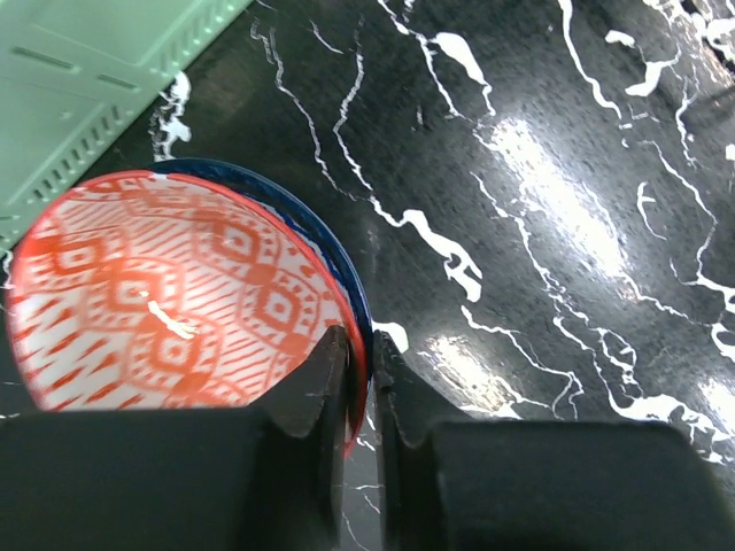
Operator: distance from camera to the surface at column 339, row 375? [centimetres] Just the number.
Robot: 10
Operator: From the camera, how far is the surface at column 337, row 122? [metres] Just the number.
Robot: 0.19
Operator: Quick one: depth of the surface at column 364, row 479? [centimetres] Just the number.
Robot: 24
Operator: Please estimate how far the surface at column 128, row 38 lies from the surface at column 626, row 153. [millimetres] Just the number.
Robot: 197
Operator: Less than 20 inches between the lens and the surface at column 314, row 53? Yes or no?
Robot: yes
